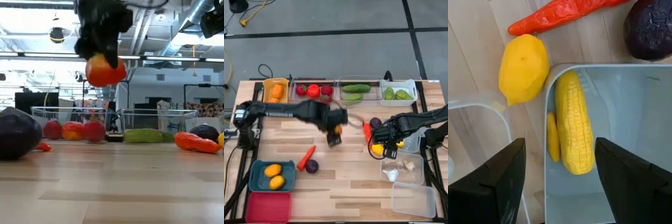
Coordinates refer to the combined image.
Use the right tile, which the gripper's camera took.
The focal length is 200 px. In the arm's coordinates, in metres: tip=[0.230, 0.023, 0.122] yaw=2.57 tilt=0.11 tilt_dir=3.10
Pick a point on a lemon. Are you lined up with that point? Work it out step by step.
Lemon: pixel (523, 68)
Where the gripper would land: (540, 96)
Gap right in the image ≈ -0.019 m
Gap up in the image ≈ 0.034 m
Image right, in the arm's axes = (cos(yaw), sin(yaw)) = (cos(2.57), sin(2.57)) = (-0.841, 0.541)
Image up, in the arm's axes = (-sin(yaw), cos(yaw)) = (-0.541, -0.841)
Move = gap right × image right + gap up × image up = -0.019 × (-0.841, 0.541) + 0.034 × (-0.541, -0.841) = (-0.002, -0.039) m
Goal = tip + move = (0.230, 0.023) + (-0.002, -0.039) = (0.228, -0.016) m
Distance to move = √((-0.002)² + (-0.039)²) = 0.039 m
Lined up (within 0.02 m)? 0.039 ≥ 0.02, so no
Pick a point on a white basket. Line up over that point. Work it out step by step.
White basket: pixel (652, 112)
Where the gripper would land: (540, 96)
Gap right in the image ≈ 0.127 m
Gap up in the image ≈ -0.016 m
Image right, in the arm's axes = (cos(yaw), sin(yaw)) = (cos(2.57), sin(2.57)) = (-0.841, 0.541)
Image up, in the arm's axes = (-sin(yaw), cos(yaw)) = (-0.541, -0.841)
Move = gap right × image right + gap up × image up = 0.127 × (-0.841, 0.541) + (-0.016) × (-0.541, -0.841) = (-0.098, 0.082) m
Goal = tip + move = (0.230, 0.023) + (-0.098, 0.082) = (0.132, 0.105) m
Distance to move = √((-0.098)² + 0.082²) = 0.128 m
Lined up before moving (within 0.02 m)? 0.128 ≥ 0.02, so no
